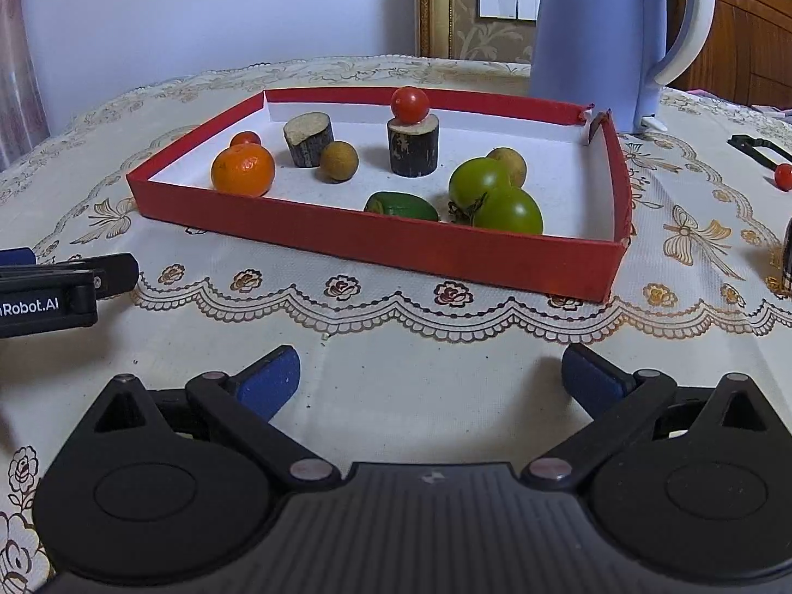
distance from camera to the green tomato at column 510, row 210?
Close to 19 cm.

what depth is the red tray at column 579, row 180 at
27 cm or so.

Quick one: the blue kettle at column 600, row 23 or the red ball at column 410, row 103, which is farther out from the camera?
The farther one is the blue kettle.

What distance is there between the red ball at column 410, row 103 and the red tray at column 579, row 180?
That's roughly 13 cm.

